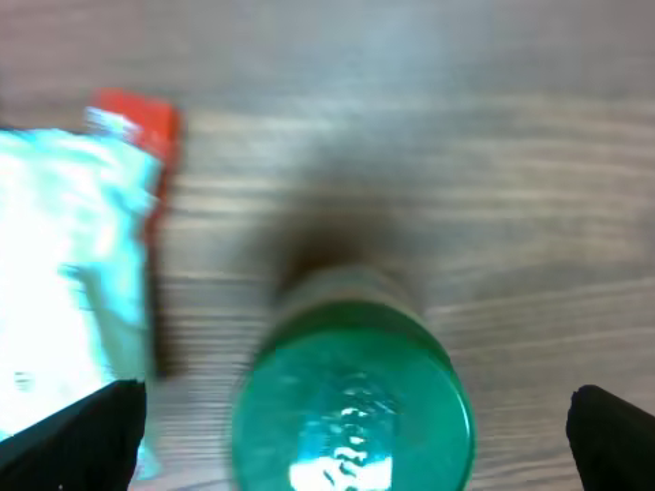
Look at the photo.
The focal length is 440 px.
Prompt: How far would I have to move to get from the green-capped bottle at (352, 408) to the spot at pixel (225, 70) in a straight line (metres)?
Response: 0.145 metres.

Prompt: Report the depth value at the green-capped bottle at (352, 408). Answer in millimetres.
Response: 95 millimetres.

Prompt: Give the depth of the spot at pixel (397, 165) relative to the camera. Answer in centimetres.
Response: 18.5 centimetres.

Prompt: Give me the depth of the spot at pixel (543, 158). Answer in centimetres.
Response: 18.2 centimetres.

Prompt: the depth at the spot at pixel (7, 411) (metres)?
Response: 0.181 metres.

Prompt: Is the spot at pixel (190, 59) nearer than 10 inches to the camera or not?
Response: Yes.

